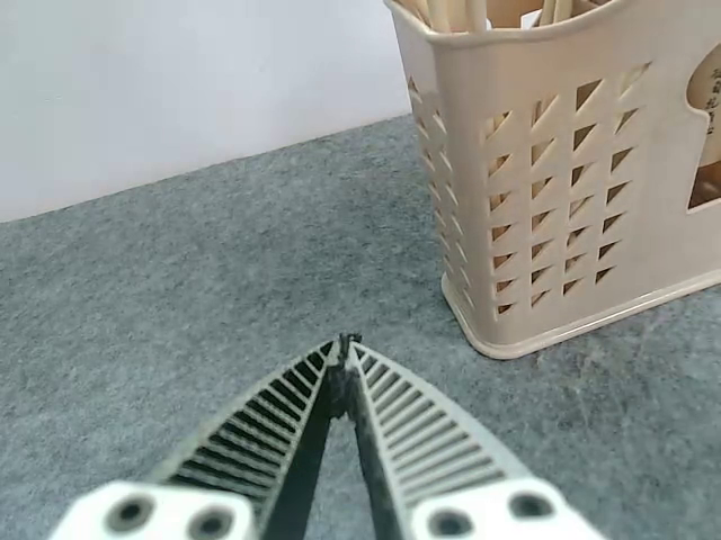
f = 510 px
**Find the depth of point [659, 478].**
195 mm

**Find the depth of point [35, 446].**
282 mm

**Find the depth of point [564, 162].**
180 mm

**Find the depth of point [500, 277].**
213 mm

**Find the depth of point [52, 173].**
471 mm

**Find the depth of point [43, 215].**
482 mm

**Depth to point [658, 497], please.**
190 mm

**Now find how far point [35, 446] is from point [43, 215].**
276 mm

